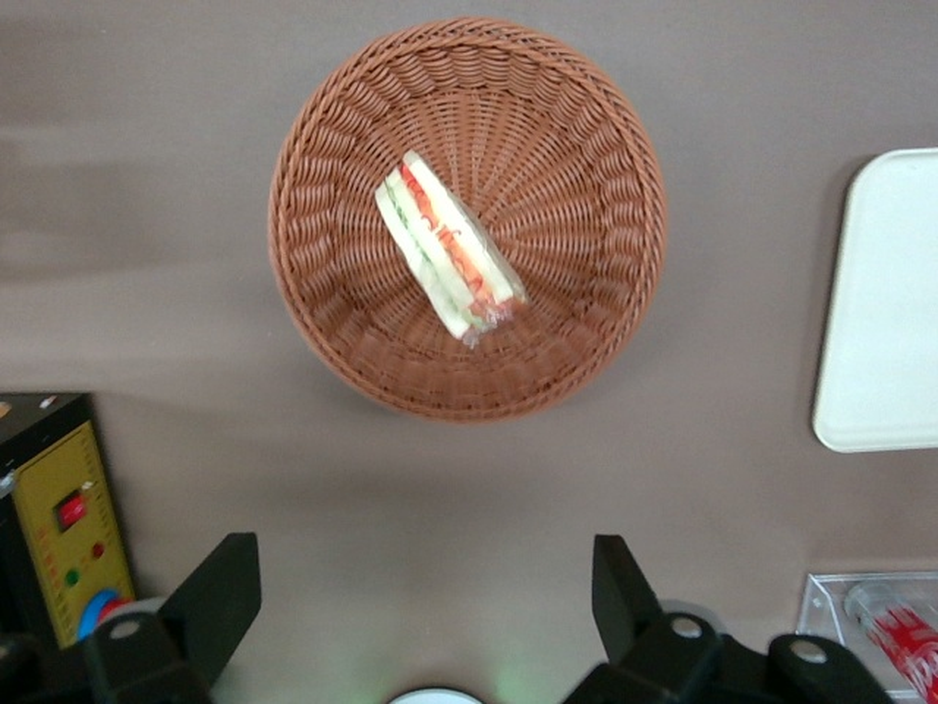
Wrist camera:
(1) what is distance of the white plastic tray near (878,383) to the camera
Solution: around 20.4 in
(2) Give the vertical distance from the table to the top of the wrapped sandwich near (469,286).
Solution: around 5.1 in
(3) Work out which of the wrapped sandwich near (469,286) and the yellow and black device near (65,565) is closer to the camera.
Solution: the wrapped sandwich
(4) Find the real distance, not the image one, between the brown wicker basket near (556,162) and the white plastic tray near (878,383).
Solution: around 14.3 in
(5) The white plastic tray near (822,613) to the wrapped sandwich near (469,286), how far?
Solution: around 21.3 in
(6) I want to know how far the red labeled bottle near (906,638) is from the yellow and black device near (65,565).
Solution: around 29.7 in
